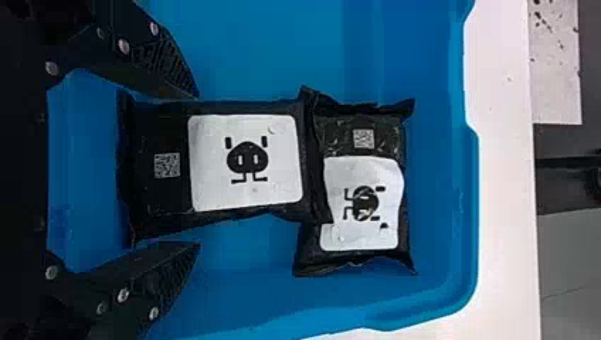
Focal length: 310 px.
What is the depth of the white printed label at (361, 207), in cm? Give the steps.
Actual span ≈ 6.6 cm
Edges: (359, 250), (364, 157)
Apparent span = sqrt((364 - 359)^2 + (250 - 157)^2) = 93 px
Depth = focal length * actual span / apparent span = 310 * 6.6 / 93 = 22.0 cm
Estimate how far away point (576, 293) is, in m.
1.563
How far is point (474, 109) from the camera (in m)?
0.311
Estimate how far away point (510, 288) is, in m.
0.326
